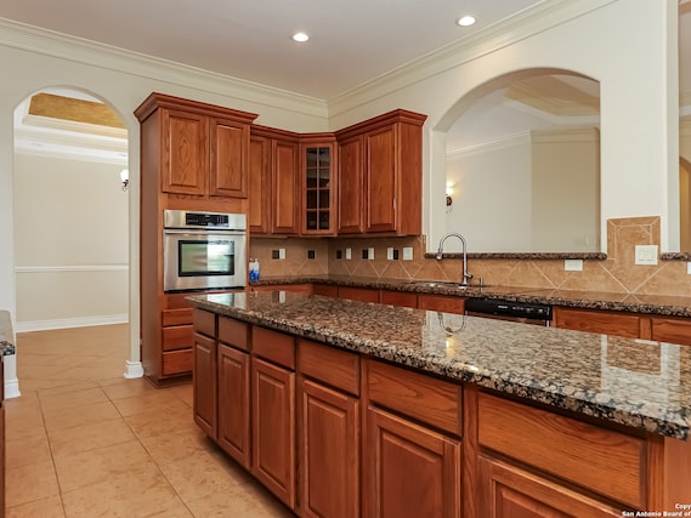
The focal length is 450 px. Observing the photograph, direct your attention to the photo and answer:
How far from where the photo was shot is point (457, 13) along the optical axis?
11.1 ft

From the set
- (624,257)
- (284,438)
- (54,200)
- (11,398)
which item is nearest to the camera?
(284,438)

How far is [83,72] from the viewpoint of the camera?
3831 millimetres

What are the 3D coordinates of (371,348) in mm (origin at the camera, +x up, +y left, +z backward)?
(-262, -74, -1312)

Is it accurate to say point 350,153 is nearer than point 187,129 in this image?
No

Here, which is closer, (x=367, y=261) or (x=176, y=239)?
(x=176, y=239)

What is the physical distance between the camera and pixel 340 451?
151 centimetres

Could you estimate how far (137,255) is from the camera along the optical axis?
13.3 feet

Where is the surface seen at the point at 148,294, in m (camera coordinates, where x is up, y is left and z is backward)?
(-0.31, 1.72, -3.88)

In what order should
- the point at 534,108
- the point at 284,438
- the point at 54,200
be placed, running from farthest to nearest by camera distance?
the point at 54,200 → the point at 534,108 → the point at 284,438

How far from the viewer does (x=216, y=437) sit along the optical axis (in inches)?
92.4

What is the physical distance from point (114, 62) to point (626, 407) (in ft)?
14.9

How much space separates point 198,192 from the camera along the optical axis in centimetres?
384

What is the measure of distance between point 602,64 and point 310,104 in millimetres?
3174

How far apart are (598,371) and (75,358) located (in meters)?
5.13

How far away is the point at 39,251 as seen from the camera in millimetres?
6298

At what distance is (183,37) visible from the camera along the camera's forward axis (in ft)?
12.1

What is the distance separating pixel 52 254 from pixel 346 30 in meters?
5.36

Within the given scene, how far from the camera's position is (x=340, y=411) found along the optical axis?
1.52 meters

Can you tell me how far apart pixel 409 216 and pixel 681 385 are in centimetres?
330

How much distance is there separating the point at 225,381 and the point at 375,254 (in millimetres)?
2779

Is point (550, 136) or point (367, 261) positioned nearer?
point (367, 261)

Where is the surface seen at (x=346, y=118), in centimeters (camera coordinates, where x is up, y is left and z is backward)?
(162, -1, -515)
